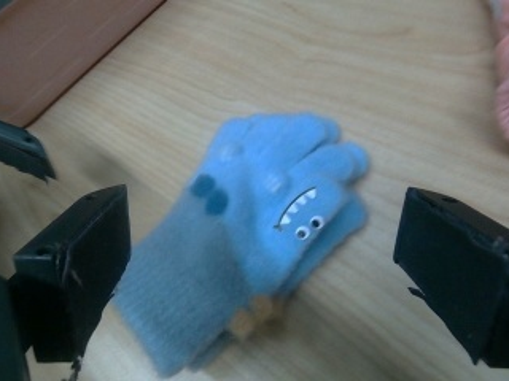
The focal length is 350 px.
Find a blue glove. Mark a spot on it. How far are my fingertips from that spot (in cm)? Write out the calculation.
Where the fingertips would meet: at (255, 216), depth ≈ 11.2 cm
Blue glove: at (258, 230), depth ≈ 16.0 cm
Ahead = object depth − fingertip depth = 16.0 − 11.2 = 4.8 cm
Right of the fingertips ≈ 0.5 cm
Down from the fingertips ≈ 1.0 cm
Total distance = √(ahead² + right² + down²) = √(4.8² + 0.5² + 1.0²) = 4.9 cm
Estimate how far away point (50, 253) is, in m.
0.065
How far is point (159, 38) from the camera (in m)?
0.285
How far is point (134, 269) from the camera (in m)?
0.160
